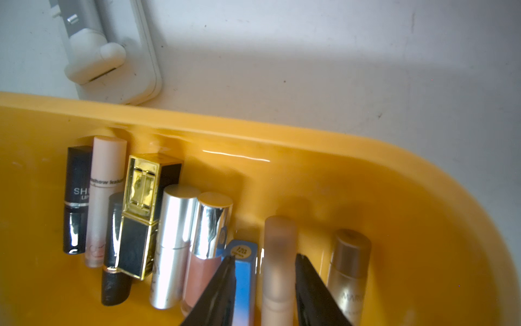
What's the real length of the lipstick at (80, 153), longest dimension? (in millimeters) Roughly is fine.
I make the lipstick at (80, 153) about 78 millimetres.
